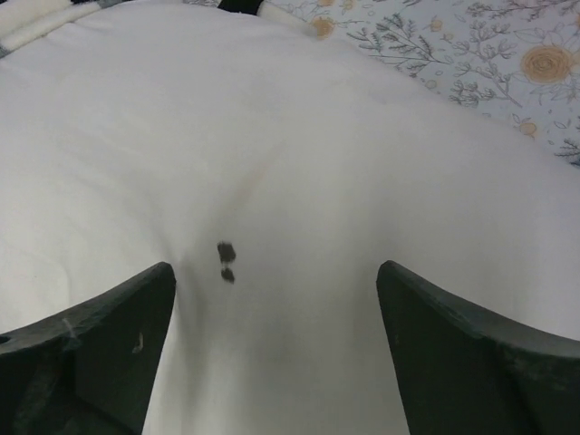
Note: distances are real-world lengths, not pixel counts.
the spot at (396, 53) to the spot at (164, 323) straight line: 366 mm
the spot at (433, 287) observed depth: 112 mm
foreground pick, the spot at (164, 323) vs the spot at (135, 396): the spot at (135, 396)
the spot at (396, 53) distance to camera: 400 mm
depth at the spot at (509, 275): 160 mm
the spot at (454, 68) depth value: 379 mm
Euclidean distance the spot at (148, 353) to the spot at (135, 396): 14 mm
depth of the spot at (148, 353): 118 mm
